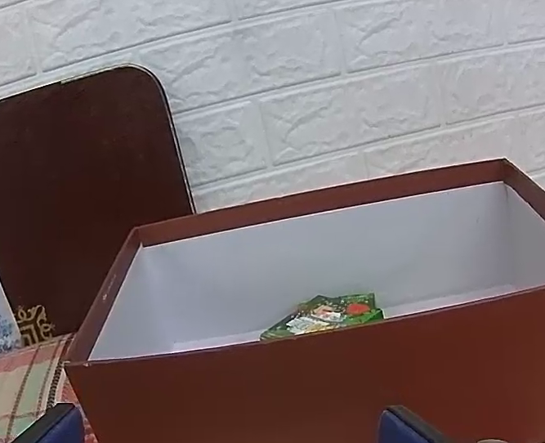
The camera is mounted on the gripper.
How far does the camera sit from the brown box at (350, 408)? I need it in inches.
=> Around 11.2 inches.
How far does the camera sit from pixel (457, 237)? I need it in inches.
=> Around 17.5 inches.
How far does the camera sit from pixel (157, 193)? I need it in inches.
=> Around 22.2 inches.
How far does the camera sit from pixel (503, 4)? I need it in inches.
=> Around 24.0 inches.
